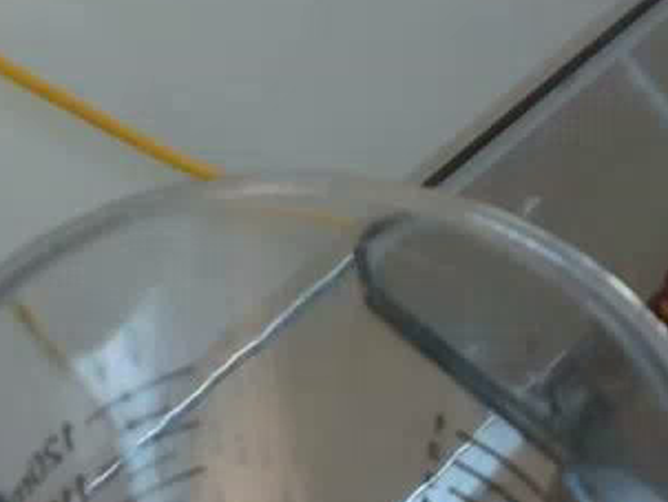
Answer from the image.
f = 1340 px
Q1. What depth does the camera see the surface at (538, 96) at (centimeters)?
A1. 21.9 centimeters.

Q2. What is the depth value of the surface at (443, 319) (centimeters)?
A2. 10.1 centimeters.

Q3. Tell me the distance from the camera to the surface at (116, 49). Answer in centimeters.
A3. 95.3 centimeters.

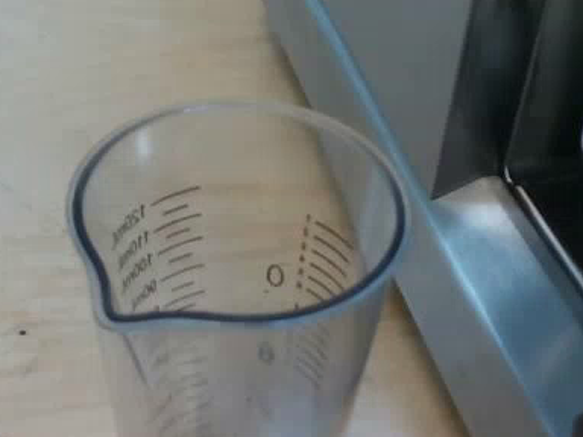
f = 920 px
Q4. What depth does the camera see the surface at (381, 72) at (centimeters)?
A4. 26.8 centimeters.

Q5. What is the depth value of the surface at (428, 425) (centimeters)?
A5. 24.9 centimeters.

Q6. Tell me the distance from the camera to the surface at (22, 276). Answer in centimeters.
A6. 27.9 centimeters.

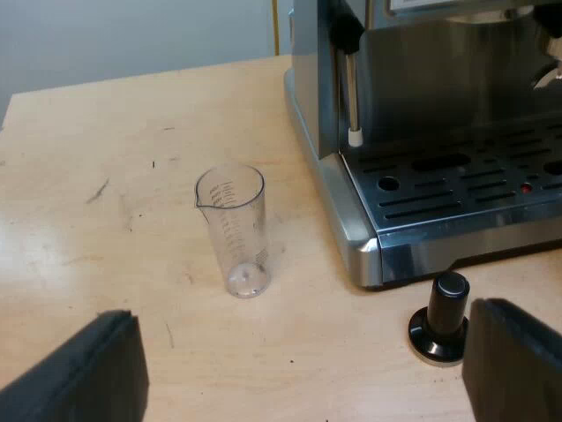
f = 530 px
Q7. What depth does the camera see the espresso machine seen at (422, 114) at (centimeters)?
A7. 50.2 centimeters.

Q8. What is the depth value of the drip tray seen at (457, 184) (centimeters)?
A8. 46.6 centimeters.

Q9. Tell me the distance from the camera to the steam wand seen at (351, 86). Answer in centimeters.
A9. 44.3 centimeters.

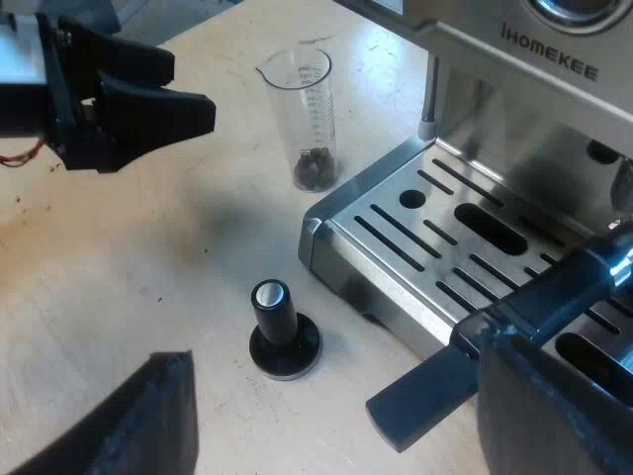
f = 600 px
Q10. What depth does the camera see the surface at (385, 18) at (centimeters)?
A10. 26.2 centimeters.

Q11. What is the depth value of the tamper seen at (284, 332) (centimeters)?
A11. 39.9 centimeters.

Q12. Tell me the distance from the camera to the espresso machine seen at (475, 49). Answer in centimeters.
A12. 23.2 centimeters.

